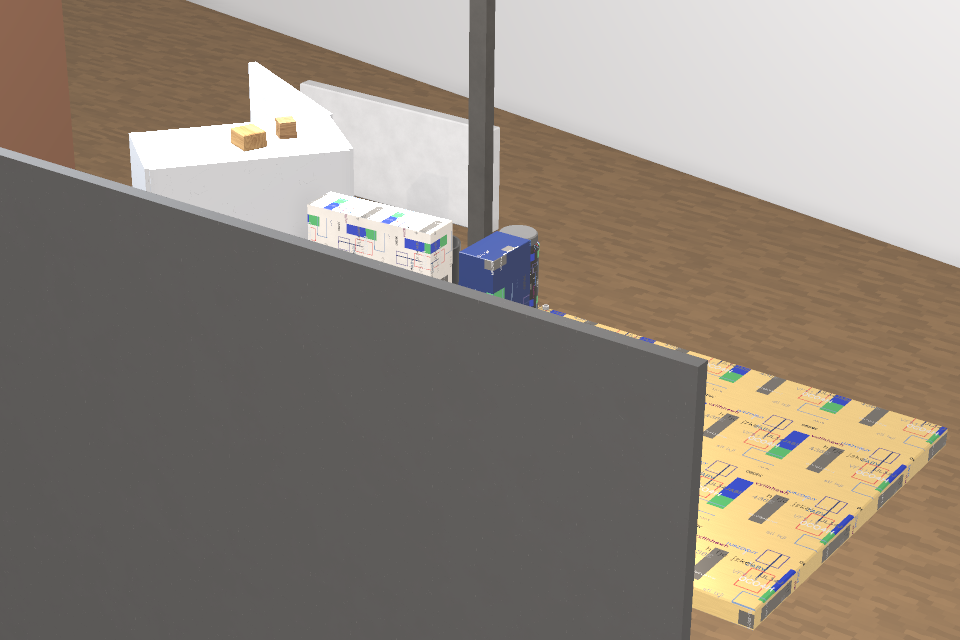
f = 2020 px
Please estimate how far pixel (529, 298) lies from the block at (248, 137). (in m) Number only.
0.48
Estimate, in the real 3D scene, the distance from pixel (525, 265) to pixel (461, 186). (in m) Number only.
2.82
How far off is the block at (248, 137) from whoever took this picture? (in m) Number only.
2.87
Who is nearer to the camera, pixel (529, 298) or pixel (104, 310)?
pixel (104, 310)
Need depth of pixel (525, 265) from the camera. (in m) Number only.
2.96
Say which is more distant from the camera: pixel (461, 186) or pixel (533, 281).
pixel (461, 186)
